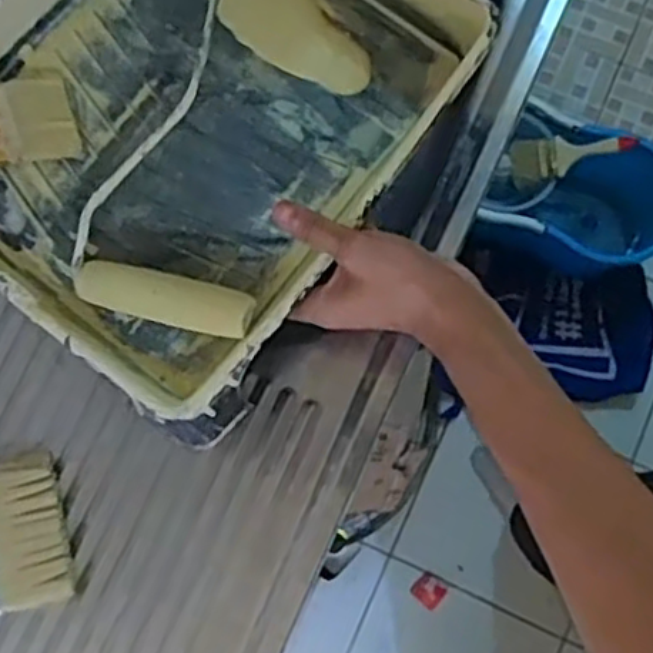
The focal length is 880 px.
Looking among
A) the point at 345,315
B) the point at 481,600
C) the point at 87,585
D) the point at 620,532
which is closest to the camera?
the point at 620,532

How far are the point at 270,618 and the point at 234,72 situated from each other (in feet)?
1.235

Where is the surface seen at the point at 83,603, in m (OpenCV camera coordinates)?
(-0.163, 0.186, 0.606)

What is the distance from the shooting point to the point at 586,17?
1.610 m

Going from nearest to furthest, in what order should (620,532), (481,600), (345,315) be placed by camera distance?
(620,532) → (345,315) → (481,600)

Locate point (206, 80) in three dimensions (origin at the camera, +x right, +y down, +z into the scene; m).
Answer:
(-0.085, -0.174, 0.614)

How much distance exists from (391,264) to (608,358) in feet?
3.395

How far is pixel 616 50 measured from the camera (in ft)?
5.238

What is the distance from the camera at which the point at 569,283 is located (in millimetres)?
1469

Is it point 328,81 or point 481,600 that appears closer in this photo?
point 328,81

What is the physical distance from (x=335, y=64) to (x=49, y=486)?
356 mm

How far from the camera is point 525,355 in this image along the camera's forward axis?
1.612ft

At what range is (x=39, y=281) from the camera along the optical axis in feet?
1.922

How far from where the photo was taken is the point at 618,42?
160.1 cm

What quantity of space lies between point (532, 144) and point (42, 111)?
91.2 centimetres

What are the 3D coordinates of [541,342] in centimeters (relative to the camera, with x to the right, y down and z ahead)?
(35.5, 2.6, 146.3)

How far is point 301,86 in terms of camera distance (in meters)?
0.624

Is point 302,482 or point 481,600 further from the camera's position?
point 481,600

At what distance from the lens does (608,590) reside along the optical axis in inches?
16.50

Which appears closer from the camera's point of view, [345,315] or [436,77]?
[345,315]

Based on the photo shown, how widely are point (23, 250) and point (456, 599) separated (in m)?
1.022

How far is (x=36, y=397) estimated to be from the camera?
2.083ft

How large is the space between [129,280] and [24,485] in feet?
0.539
